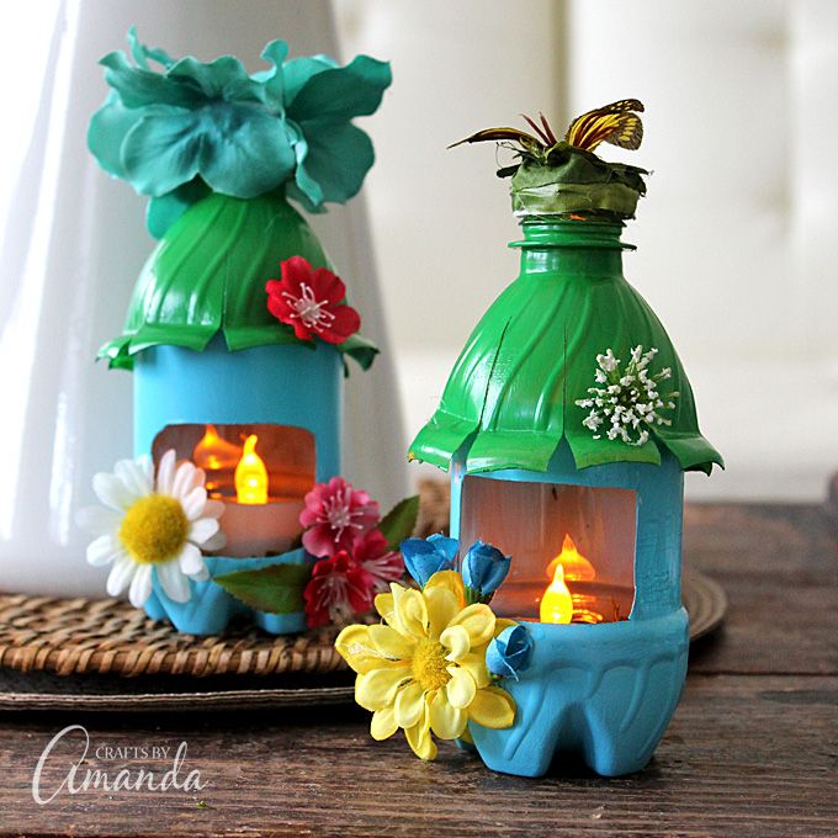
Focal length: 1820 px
what depth is the led tea light candle @ x=258, y=510 at
Give it in metres.
Answer: 0.599
Check which of the teal sculpted flower @ x=235, y=127 and the teal plastic bottle lantern @ x=577, y=470 is farther from the camera.
Answer: teal sculpted flower
Does the teal plastic bottle lantern @ x=577, y=470 measure less than 0.1 m from side to side? (yes/no)
Answer: yes
what length is the teal plastic bottle lantern @ x=577, y=470
Give it in metres.
Answer: 0.173
How wide do my fingers need to spread to hold the green petal roof @ x=556, y=374? Give it in metres.
Answer: 0.077
What is the longest dimension of the teal sculpted flower @ x=235, y=127? Give it in metres.
Answer: 0.094
